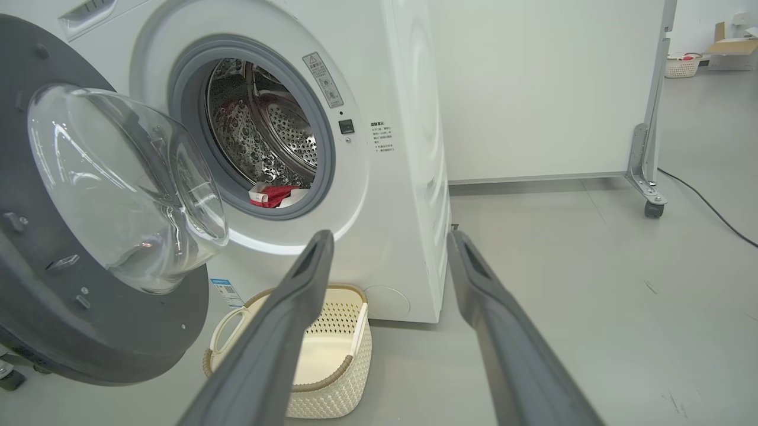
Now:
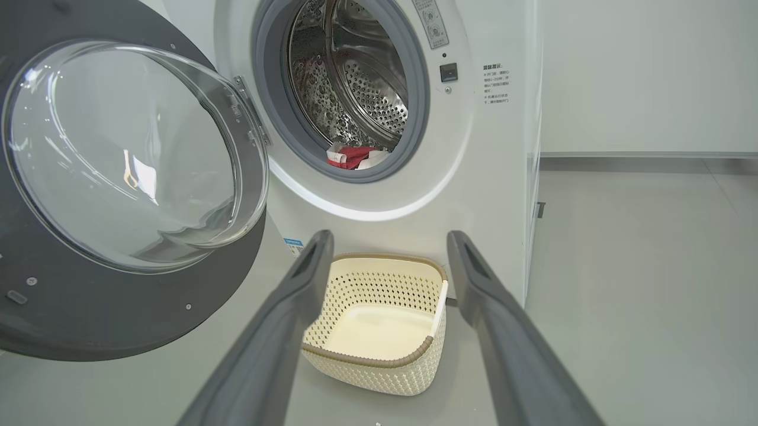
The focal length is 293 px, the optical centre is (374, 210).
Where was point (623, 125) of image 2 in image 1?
[514, 155]
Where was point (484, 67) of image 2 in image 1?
[372, 124]
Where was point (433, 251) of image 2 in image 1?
[353, 276]
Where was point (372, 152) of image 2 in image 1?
[293, 191]
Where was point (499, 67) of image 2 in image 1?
[383, 124]
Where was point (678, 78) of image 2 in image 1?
[550, 117]
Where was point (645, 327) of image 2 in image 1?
[534, 325]
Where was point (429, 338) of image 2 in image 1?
[348, 357]
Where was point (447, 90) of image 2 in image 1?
[347, 140]
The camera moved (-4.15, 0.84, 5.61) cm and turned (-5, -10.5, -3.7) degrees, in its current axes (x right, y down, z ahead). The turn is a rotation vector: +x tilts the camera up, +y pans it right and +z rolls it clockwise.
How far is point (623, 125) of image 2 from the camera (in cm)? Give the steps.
Match in image 1: (514, 155)
Lens distortion: too large to triangulate
Depth by eye: about 70.7 cm
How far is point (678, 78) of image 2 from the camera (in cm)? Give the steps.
Match in image 1: (550, 117)
Lens distortion: too large to triangulate
Depth by eye: about 60.8 cm
